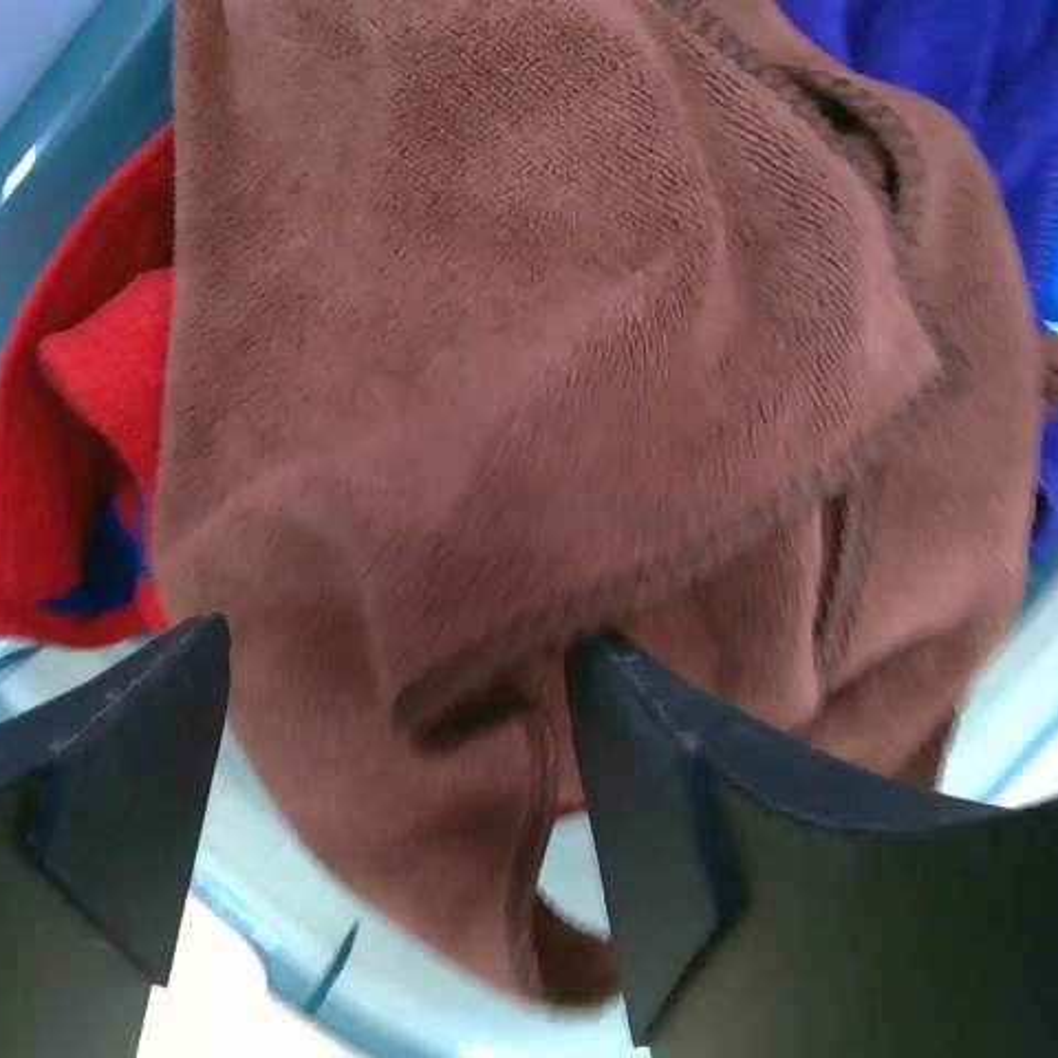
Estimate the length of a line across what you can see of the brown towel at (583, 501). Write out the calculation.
Actual size: about 17.2 cm
Endpoints: (157, 501), (1030, 501)
Apparent size = 1030 - 157 = 873 px
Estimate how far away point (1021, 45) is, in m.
0.209
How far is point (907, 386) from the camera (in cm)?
13.6
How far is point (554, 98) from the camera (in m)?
0.152
